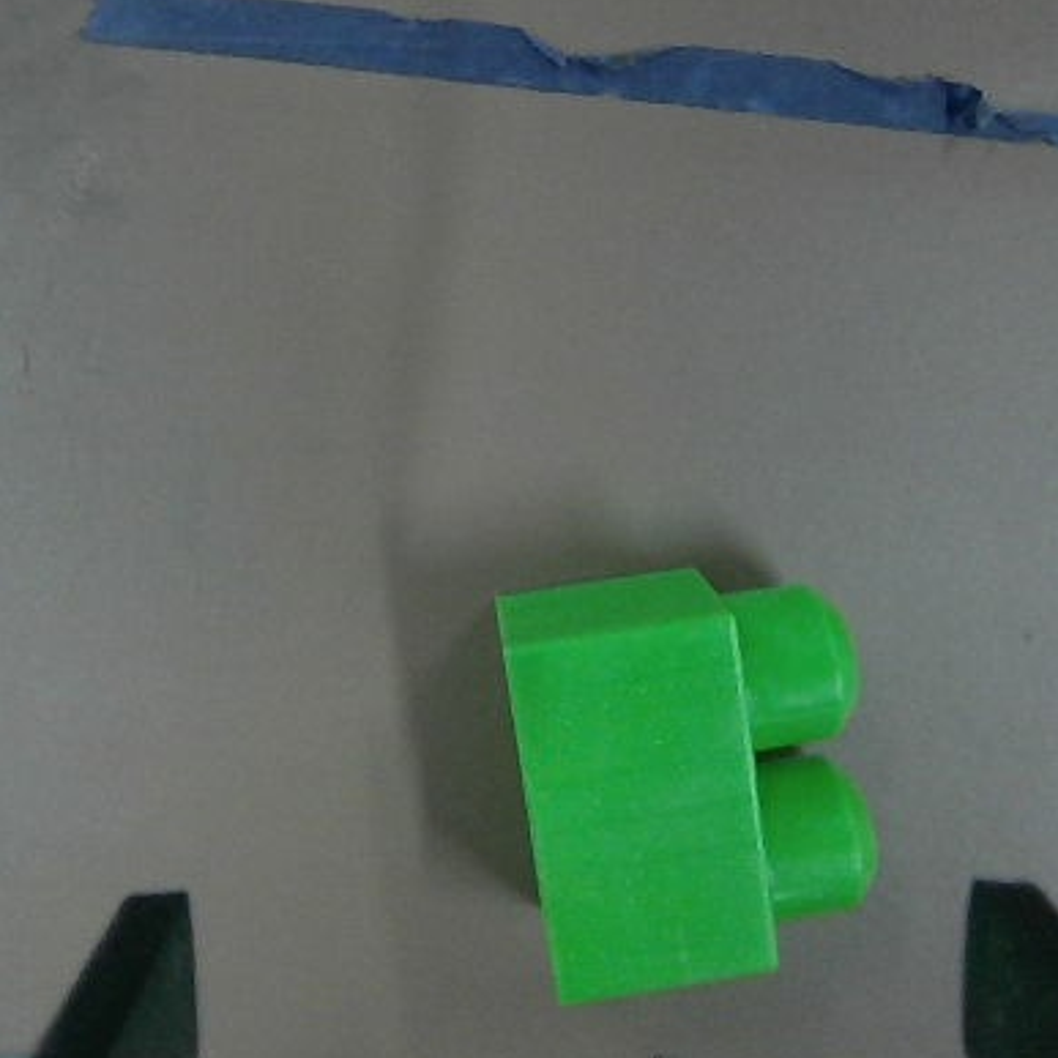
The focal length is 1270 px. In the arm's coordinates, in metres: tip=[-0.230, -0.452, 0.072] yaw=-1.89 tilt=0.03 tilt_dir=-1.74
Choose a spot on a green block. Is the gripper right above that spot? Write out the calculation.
Green block: at (652, 684)
Spot straight below the gripper: (544, 792)
Offset right in the image ≈ 0.017 m
Offset up in the image ≈ 0.017 m
Image right, in the arm's axes = (cos(yaw), sin(yaw)) = (cos(-1.89), sin(-1.89)) = (-0.314, -0.949)
Image up, in the arm's axes = (-sin(yaw), cos(yaw)) = (0.949, -0.314)
Move = offset right · image right + offset up · image up = 0.017 · (-0.314, -0.949) + 0.017 · (0.949, -0.314) = (0.011, -0.021) m
Target = tip + move = (-0.230, -0.452) + (0.011, -0.021) = (-0.219, -0.473) m
Distance to move = √(0.011² + (-0.021)²) = 0.024 m
Lined up (within 0.02 m)? 0.024 ≥ 0.02, so no
